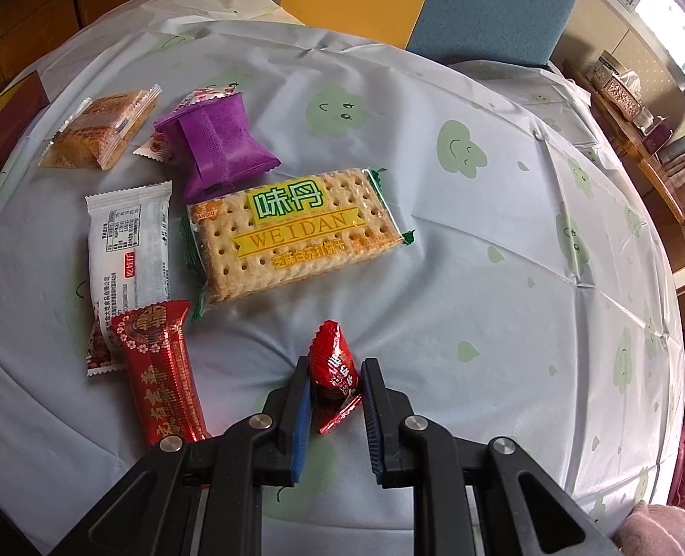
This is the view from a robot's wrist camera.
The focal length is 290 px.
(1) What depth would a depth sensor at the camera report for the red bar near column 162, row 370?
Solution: 3.5 inches
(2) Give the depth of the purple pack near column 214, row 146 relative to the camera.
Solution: 4.9 inches
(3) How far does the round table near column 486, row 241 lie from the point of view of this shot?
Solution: 6.6 inches
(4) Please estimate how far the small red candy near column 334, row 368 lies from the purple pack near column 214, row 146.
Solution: 4.7 inches
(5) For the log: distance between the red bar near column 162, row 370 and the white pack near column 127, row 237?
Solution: 2.7 inches
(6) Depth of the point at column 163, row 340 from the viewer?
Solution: 3.6 inches
